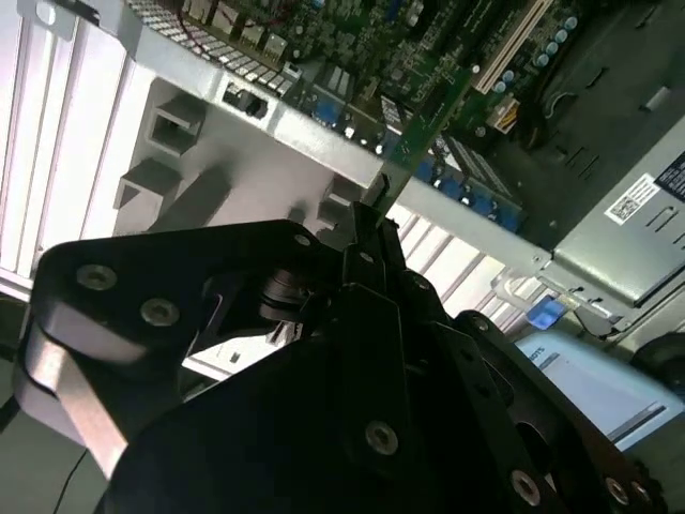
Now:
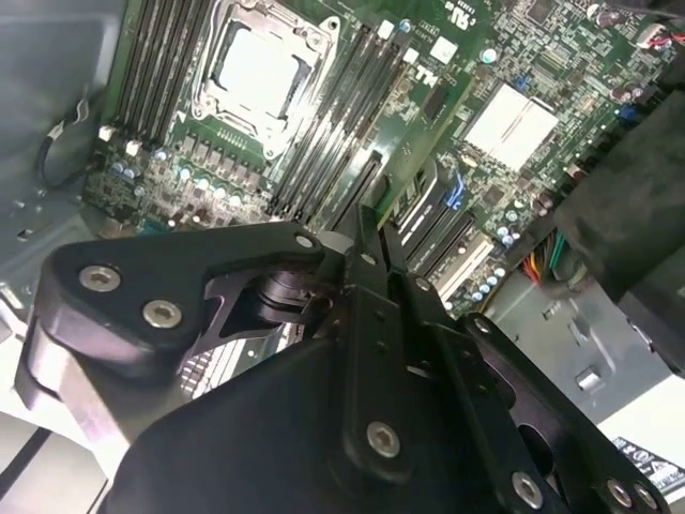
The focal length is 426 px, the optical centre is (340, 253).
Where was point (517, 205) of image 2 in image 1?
out of view
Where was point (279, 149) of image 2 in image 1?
out of view
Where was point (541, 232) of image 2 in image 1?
out of view
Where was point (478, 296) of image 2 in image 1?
[544, 59]
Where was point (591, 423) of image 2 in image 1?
on the gripper
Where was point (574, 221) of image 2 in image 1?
out of view
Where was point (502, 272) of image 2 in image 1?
[574, 22]
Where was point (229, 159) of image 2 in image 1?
out of view
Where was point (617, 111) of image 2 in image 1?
out of view
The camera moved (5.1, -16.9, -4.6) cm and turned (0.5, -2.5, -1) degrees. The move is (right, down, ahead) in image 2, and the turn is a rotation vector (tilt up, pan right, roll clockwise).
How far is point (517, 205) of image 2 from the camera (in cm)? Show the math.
Same point in image 1: out of view, so can't triangulate
Estimated depth ≈ 30.8 cm
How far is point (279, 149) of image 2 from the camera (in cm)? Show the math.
Same point in image 1: out of view, so can't triangulate
Estimated depth ≈ 30.3 cm
